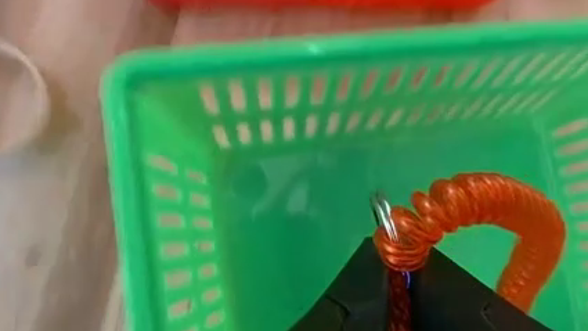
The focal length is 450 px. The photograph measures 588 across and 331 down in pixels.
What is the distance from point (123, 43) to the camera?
0.162m

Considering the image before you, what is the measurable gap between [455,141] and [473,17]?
53 mm

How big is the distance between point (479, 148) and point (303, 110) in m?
0.073

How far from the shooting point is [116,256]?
0.489ft

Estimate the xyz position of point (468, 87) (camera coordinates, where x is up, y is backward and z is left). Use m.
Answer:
(0.024, -0.131, -0.053)

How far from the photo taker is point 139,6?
0.542 ft

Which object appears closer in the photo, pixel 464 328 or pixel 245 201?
pixel 464 328

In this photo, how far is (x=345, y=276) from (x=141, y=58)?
6.4cm

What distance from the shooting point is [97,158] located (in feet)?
0.508

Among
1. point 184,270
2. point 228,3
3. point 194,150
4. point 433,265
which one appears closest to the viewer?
point 433,265

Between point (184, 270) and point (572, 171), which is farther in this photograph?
point (572, 171)

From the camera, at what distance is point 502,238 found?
0.156 metres

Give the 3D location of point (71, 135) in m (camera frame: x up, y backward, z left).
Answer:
(0.010, -0.156, 0.072)

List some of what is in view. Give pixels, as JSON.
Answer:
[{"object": "orange coil cord", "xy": [486, 216]}]

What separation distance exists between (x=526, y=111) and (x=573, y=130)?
18mm

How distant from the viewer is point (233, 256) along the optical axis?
0.148 metres

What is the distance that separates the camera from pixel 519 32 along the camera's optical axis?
0.110 m

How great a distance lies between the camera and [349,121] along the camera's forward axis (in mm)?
143
